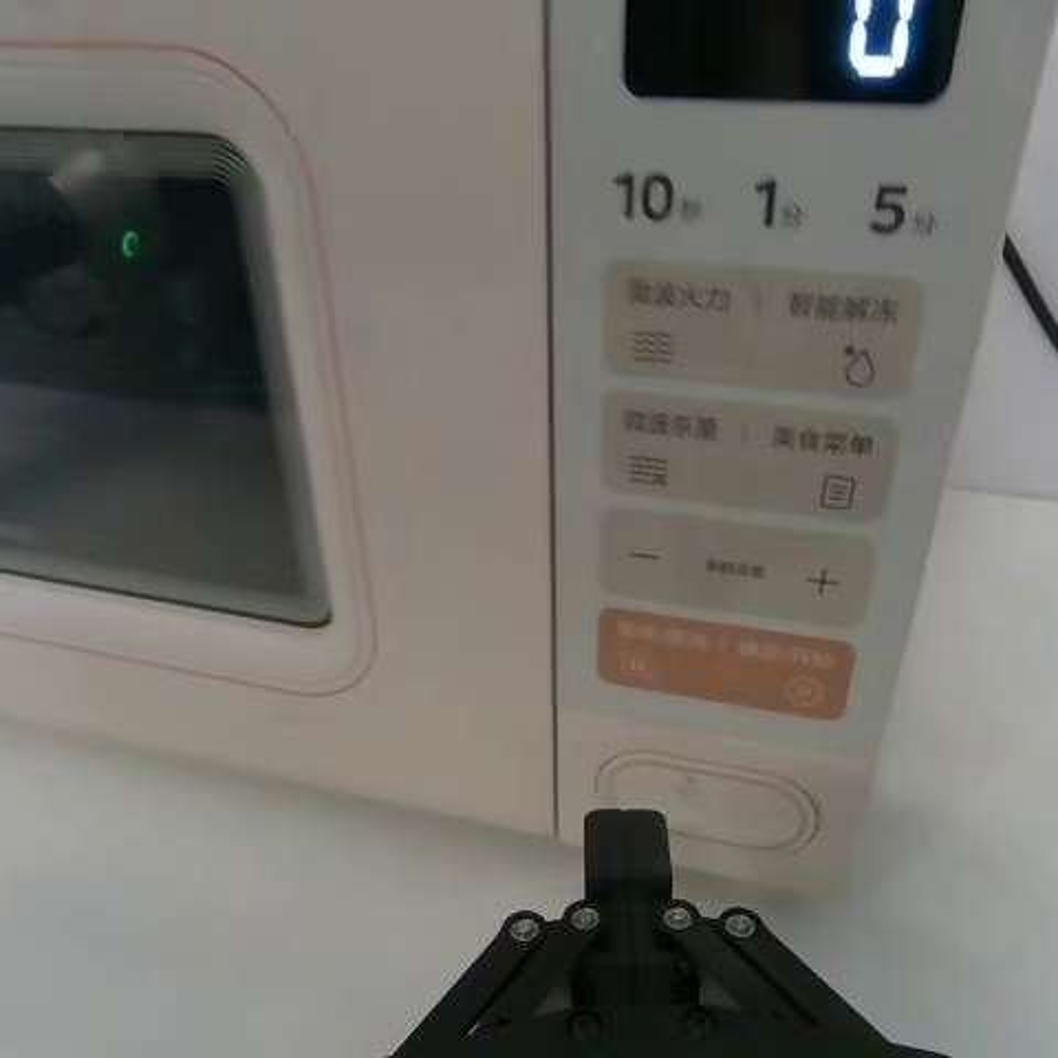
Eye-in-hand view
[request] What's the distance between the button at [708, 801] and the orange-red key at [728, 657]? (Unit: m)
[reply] Close to 0.049 meters.
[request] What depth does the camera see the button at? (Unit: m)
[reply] 0.231 meters, roughly.
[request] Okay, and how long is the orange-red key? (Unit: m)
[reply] 0.059 meters end to end.
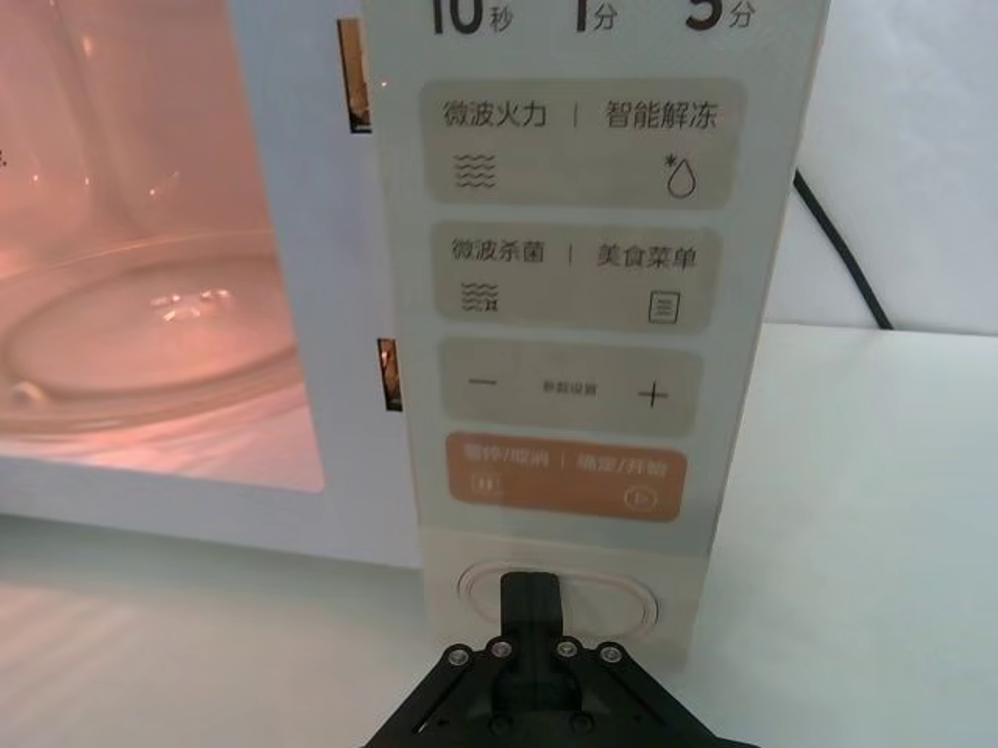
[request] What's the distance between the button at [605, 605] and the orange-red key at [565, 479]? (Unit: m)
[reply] Close to 0.048 meters.
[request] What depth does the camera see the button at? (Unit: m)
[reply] 0.179 meters, roughly.
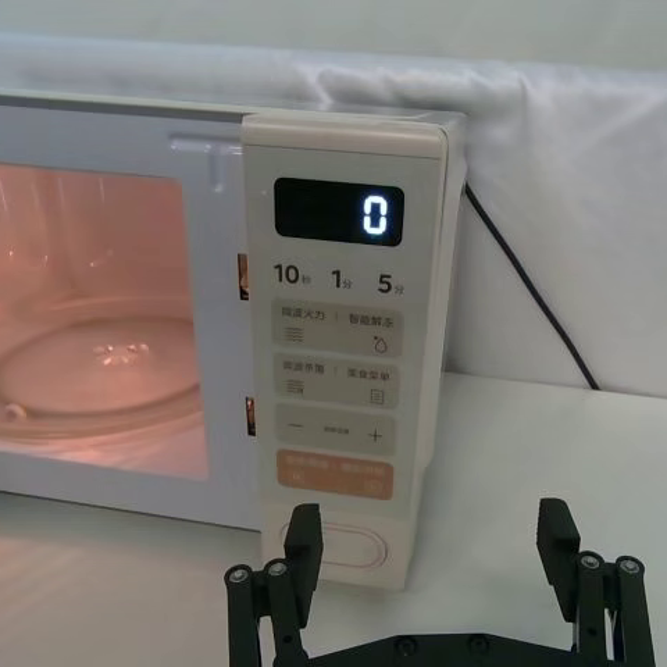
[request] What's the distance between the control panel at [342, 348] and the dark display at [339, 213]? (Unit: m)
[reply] Close to 0.061 meters.
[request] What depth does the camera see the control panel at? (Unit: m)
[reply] 0.249 meters, roughly.
